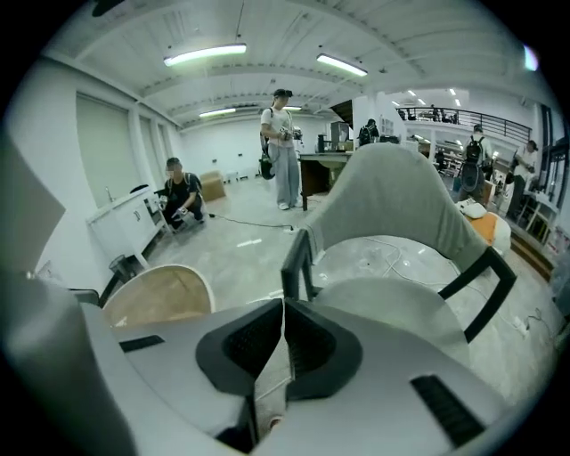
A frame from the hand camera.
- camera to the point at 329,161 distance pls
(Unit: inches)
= 48.5
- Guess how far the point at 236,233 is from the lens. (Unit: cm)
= 156.7
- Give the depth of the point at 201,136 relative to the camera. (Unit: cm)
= 411.7
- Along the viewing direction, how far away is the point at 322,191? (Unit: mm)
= 1870
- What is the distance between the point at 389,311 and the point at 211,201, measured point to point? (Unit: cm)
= 360.4
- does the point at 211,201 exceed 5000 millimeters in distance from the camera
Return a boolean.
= False
